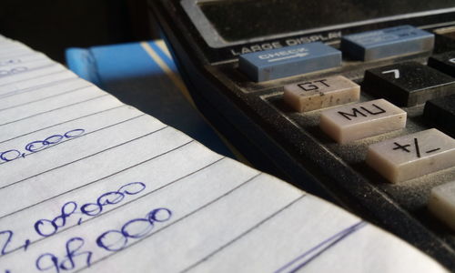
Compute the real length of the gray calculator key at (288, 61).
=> 17 mm
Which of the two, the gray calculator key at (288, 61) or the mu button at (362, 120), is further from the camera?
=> The gray calculator key
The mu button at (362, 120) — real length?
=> 12 mm
